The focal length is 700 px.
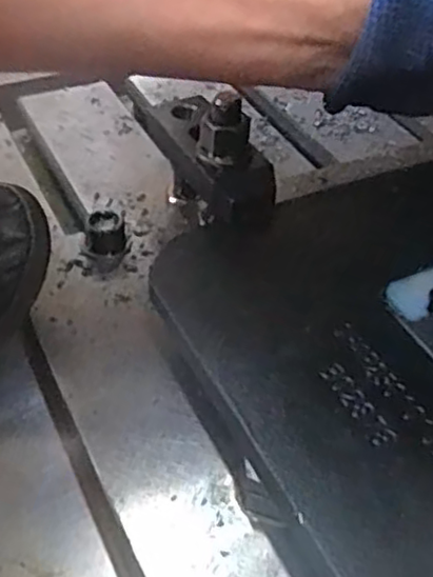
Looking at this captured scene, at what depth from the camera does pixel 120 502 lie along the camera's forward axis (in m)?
0.298

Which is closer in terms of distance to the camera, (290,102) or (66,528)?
(66,528)

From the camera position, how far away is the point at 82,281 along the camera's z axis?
39.4 centimetres

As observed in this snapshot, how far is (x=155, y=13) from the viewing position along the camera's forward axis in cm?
25.6

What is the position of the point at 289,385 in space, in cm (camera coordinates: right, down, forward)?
(3.1, 4.2, 29.9)

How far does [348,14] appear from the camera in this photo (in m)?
0.266

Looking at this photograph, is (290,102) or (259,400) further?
(290,102)

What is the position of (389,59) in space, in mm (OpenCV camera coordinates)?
(66, -88, 271)

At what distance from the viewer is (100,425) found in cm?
32.6

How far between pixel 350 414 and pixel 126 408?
10.7 centimetres

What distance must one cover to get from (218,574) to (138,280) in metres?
0.174

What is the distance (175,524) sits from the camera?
29.1 centimetres

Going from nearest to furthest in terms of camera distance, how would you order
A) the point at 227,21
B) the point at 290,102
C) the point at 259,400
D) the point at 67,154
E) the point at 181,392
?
the point at 227,21, the point at 259,400, the point at 181,392, the point at 67,154, the point at 290,102

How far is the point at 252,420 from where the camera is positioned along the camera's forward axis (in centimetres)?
28.4

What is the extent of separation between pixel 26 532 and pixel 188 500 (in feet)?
0.261

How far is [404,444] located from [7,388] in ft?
0.676

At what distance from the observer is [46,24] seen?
25.1cm

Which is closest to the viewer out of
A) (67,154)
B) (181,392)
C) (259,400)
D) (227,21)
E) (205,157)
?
(227,21)

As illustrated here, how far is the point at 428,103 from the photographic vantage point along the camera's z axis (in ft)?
0.985

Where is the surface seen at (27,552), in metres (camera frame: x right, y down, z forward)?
(-0.085, 0.118, 0.309)

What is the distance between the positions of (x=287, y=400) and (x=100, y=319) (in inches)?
4.91

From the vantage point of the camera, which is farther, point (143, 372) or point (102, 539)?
point (143, 372)

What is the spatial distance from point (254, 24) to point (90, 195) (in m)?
0.256
